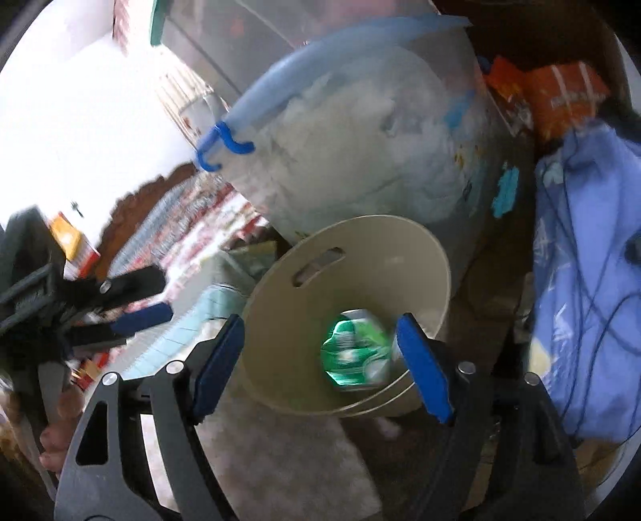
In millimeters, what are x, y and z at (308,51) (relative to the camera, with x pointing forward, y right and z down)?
(139, -8, -157)

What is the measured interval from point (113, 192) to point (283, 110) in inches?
99.06

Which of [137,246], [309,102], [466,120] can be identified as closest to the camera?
[309,102]

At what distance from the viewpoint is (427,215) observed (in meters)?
0.257

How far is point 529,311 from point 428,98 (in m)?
0.322

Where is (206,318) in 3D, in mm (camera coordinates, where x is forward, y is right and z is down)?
(308, -154, 82)

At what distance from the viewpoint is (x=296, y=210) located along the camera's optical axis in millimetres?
380

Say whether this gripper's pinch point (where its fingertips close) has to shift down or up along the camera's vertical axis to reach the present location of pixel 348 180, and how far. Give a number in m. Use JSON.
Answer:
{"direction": "up", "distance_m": 0.120}

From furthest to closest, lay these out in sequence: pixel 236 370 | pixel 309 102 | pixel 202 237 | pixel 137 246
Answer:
pixel 137 246
pixel 202 237
pixel 236 370
pixel 309 102

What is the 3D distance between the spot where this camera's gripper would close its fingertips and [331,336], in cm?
21.7

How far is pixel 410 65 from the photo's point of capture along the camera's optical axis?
0.163 meters

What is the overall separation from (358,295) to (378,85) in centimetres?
26.1

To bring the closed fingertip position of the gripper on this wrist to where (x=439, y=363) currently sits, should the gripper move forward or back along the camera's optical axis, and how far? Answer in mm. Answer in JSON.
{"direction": "back", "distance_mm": 52}

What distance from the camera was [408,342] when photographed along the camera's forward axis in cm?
10.3

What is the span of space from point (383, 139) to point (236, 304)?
0.283m

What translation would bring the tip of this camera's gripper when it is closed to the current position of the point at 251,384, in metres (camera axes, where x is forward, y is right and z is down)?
(0.061, -0.060, 0.073)

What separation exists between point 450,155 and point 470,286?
0.721ft

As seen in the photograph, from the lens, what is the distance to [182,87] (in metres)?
1.367

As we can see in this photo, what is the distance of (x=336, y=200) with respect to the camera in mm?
295

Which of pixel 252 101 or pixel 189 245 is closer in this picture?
pixel 252 101

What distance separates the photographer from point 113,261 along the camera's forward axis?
172.1 cm

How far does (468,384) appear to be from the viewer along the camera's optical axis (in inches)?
2.45

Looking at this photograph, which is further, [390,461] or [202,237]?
[202,237]

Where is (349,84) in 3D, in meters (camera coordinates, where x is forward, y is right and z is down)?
(0.165, 0.024, -0.141)

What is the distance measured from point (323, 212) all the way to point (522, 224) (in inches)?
14.88

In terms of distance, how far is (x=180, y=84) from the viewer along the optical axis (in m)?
1.354

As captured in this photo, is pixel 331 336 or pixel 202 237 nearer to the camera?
pixel 331 336
